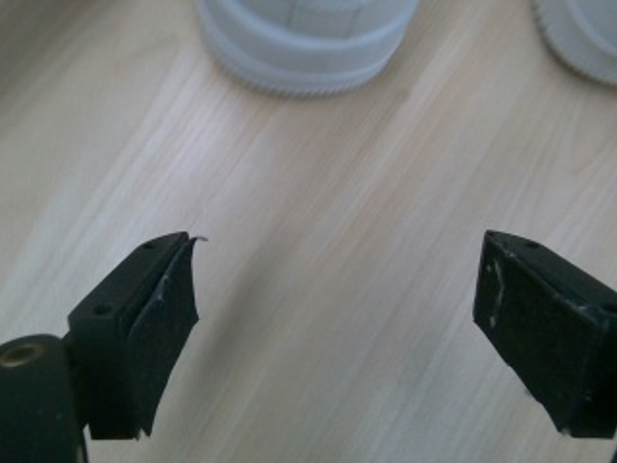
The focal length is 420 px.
- larger camera distance the surface at [209, 70] or the surface at [579, 128]: the surface at [579, 128]
- depth at the surface at [259, 301]: 6.2 inches
- spatial distance the surface at [448, 157] to the surface at [209, 70]: 4.1 inches
